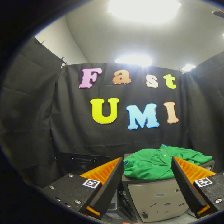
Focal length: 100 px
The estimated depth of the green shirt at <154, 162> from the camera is 0.344 meters.
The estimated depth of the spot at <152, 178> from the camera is 0.238 meters.
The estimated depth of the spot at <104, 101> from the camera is 1.133 meters.
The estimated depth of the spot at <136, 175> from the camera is 0.257 meters.
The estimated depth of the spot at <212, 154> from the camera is 0.543 meters.
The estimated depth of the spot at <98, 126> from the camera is 1.068 meters.
